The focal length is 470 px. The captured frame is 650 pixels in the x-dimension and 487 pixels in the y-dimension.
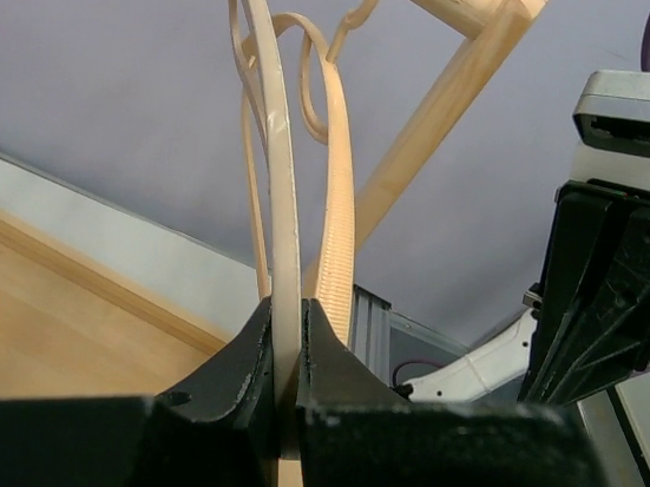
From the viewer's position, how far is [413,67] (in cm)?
62.2

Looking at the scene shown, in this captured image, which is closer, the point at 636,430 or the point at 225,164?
the point at 225,164

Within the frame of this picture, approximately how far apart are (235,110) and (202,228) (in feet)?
0.793

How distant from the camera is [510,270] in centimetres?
83.5

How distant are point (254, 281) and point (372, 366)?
25.4cm

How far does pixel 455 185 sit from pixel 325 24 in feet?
1.033

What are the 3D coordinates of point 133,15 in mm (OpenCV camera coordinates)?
(-256, -305, 616)

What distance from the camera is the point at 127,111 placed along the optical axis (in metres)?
0.704

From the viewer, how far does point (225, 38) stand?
62.0cm

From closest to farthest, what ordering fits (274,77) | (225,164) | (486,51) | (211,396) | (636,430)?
(211,396), (274,77), (486,51), (225,164), (636,430)

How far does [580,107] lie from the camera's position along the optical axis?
0.224 meters

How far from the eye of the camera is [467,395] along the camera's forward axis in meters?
0.563

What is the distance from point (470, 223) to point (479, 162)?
11.7 centimetres

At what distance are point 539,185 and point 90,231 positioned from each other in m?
0.704

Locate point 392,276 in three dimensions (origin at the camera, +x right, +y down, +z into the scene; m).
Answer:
(0.127, 0.063, 0.886)

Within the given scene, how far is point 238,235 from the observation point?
0.831 m

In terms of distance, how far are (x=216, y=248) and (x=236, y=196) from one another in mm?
125

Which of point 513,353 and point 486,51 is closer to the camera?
point 486,51

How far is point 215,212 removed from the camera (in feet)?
2.646

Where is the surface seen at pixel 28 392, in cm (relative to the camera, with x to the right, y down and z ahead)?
(-34.6, 17.3, 52.2)

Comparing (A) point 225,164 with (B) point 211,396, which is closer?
(B) point 211,396

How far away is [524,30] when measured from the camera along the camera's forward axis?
0.227m

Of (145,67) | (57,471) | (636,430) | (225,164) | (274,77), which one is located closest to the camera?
(57,471)
